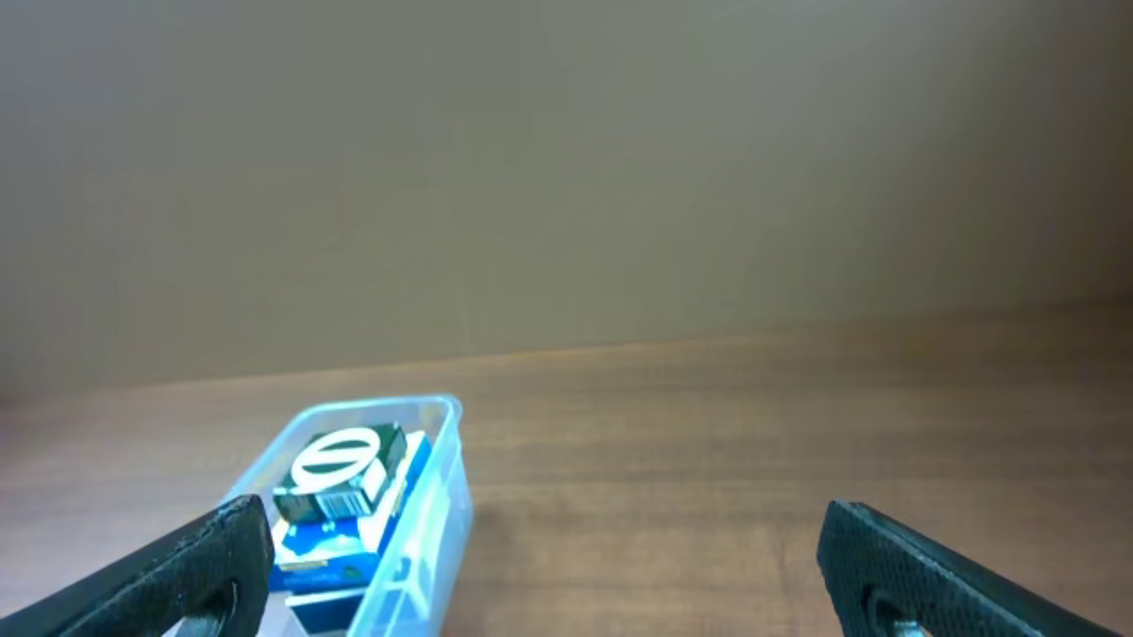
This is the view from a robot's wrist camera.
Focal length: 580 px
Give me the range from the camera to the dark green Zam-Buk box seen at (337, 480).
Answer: That's 34.7 centimeters.
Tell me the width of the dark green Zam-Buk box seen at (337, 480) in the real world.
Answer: I'd put it at 7.0 centimeters.
